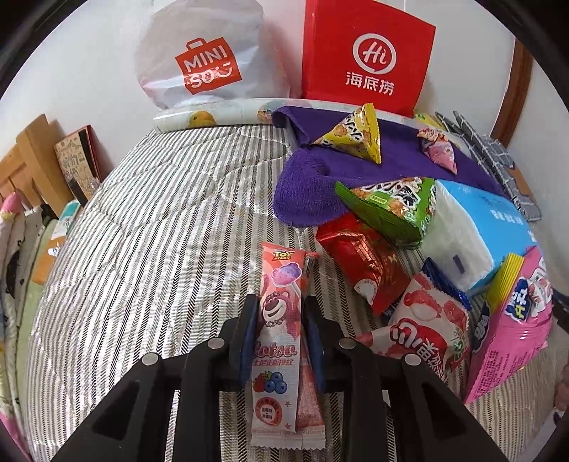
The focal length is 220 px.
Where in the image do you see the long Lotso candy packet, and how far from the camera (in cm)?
[275, 340], 9.3 cm

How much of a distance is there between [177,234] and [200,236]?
20mm

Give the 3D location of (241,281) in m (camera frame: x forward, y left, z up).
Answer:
(0.136, 0.025, -0.022)

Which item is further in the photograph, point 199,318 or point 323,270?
point 323,270

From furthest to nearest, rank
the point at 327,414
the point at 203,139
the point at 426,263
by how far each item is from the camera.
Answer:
1. the point at 203,139
2. the point at 426,263
3. the point at 327,414

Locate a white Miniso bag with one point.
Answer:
[202, 57]

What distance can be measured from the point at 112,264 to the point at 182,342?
0.306 feet

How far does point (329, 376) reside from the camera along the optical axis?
62 millimetres

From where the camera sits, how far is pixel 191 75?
0.801ft

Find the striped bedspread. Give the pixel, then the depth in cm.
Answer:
[149,226], 16.3 cm

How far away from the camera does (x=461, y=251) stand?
116 mm

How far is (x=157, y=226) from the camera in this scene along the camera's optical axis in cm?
16.4

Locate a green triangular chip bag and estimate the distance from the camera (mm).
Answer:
[394,209], 109 mm

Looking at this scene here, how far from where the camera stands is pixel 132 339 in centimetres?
10.3

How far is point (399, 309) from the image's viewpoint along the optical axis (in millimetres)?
103

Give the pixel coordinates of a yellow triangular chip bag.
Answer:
(352, 136)

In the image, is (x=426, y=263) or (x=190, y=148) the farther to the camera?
(x=190, y=148)

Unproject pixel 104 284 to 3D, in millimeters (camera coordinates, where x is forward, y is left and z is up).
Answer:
(125, 135, -29)

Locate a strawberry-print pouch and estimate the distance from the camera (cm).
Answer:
[423, 327], 8.9 cm

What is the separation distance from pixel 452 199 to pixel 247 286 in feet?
0.529

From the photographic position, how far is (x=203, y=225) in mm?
166

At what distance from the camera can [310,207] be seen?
0.508 feet

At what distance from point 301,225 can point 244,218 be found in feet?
0.152
